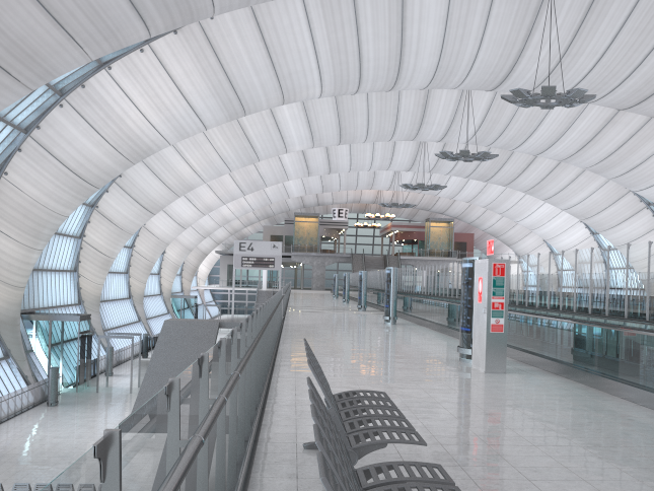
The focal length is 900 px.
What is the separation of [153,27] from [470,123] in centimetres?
3651

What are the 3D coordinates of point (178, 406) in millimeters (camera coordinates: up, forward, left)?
(-503, 2833, 461)

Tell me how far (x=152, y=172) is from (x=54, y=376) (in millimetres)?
20079

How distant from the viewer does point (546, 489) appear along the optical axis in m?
6.06

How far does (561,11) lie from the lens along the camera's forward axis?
1574 inches

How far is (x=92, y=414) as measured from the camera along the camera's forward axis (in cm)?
4106

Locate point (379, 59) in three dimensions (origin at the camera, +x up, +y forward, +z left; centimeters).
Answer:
(884, 4300, -253)

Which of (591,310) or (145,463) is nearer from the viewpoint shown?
(145,463)

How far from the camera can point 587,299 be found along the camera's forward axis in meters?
17.6

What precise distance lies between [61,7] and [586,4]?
78.7ft

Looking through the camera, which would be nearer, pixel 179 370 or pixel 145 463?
pixel 145 463

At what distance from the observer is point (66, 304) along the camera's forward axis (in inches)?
2298

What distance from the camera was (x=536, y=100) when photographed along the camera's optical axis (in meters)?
38.2

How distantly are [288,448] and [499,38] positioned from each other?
37144mm

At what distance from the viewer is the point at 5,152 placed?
40343 millimetres

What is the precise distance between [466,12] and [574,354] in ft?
96.1

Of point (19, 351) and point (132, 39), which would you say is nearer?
point (132, 39)

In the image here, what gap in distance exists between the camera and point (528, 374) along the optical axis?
14.0 metres

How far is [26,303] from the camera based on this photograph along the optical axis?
50.3 meters

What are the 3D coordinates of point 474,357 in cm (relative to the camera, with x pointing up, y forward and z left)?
(-188, 1493, -247)

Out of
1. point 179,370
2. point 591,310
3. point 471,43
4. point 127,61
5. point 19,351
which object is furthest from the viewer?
point 19,351

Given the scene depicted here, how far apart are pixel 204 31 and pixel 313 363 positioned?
34.9 m

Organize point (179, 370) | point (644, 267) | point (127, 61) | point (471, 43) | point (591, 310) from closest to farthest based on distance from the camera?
point (644, 267) → point (591, 310) → point (179, 370) → point (127, 61) → point (471, 43)
